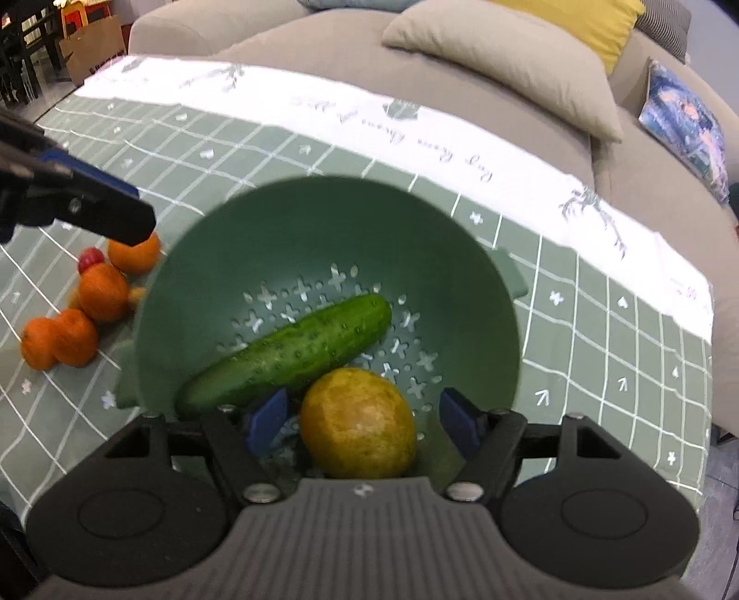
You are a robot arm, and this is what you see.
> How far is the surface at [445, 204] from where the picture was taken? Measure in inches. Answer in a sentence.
The depth at the surface at [445, 204] is 12.4 inches.
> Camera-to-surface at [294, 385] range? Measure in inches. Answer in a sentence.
Along the camera's viewing axis, the surface at [294, 385] is 6.9 inches out.
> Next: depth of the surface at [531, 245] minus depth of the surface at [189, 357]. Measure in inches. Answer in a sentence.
From the camera, the surface at [531, 245] is more distant than the surface at [189, 357] by 5.0 inches.
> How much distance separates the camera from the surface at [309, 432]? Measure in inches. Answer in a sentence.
Relative to the camera, the surface at [309, 432] sits at a depth of 6.4 inches.
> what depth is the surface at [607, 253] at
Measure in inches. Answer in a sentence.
The surface at [607, 253] lies at roughly 12.7 inches from the camera.
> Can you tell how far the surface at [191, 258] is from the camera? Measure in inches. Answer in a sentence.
From the viewpoint of this photo, the surface at [191, 258] is 7.1 inches away.
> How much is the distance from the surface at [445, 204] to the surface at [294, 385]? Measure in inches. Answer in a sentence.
A string stretched from the surface at [445, 204] to the surface at [294, 385] would measure 9.0 inches.
